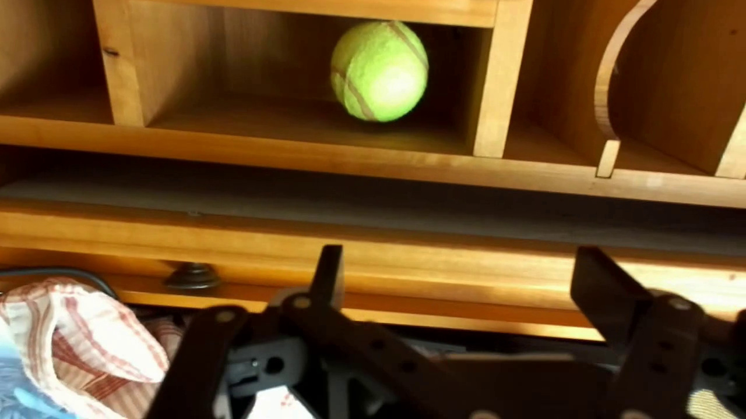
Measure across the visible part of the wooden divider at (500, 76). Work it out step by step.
Real span ≈ 1.8 cm
Endpoints: (485, 74), (517, 80)
Apparent span = √((517 − 485)² + (80 − 74)²) = 33 px
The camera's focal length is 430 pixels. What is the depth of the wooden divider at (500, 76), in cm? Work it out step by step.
Depth = focal length × real span ÷ apparent span = 430 × 1.8 ÷ 33 = 23.5 cm
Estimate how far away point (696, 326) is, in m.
0.104
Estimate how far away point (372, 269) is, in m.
0.226
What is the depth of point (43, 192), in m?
0.281
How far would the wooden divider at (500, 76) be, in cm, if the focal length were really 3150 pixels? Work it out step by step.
Depth = focal length × real span ÷ apparent span = 3150 × 1.8 ÷ 33 = 171.8 cm
